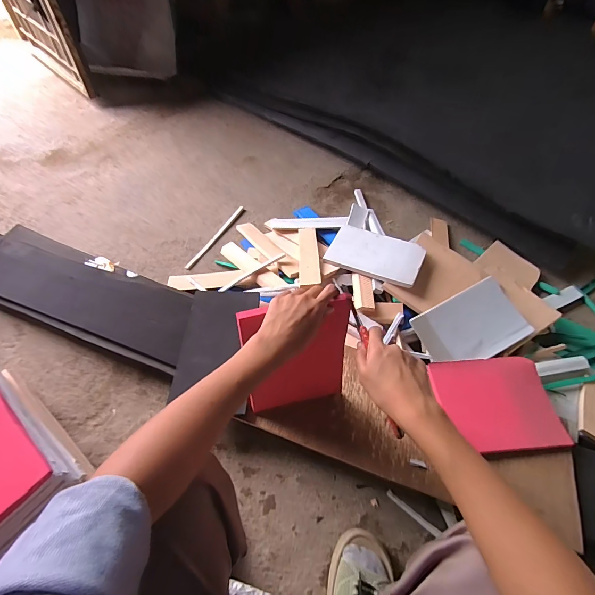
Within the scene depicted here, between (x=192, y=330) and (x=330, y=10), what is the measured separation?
1.655m

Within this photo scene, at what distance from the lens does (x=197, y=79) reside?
1594mm

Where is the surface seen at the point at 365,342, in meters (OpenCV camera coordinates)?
(0.085, 0.057, 0.428)

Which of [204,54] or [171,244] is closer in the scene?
[171,244]

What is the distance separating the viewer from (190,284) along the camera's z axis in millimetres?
869

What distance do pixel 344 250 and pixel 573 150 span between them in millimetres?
943

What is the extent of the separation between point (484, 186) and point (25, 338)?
4.261 ft

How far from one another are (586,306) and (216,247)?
3.318ft

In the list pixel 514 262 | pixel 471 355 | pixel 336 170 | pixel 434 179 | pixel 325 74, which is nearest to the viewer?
pixel 471 355

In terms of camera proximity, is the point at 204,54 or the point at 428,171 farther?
the point at 204,54

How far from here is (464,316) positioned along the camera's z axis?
0.760 m

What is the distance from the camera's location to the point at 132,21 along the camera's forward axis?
1.544m

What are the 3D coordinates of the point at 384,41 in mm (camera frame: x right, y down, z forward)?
(382, -1126, 1496)

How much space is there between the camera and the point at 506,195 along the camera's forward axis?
40.41 inches

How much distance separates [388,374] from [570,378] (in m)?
0.623

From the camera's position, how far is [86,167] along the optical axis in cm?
117.6

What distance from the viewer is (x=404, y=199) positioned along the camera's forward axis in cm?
114.1

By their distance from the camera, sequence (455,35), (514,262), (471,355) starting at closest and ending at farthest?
1. (471,355)
2. (514,262)
3. (455,35)

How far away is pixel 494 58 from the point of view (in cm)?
140.6

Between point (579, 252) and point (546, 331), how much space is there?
12.39 inches

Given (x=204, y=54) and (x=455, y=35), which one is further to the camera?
(x=204, y=54)

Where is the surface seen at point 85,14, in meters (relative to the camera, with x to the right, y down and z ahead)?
(-0.975, -1.307, 1.570)

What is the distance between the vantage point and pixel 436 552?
337 mm
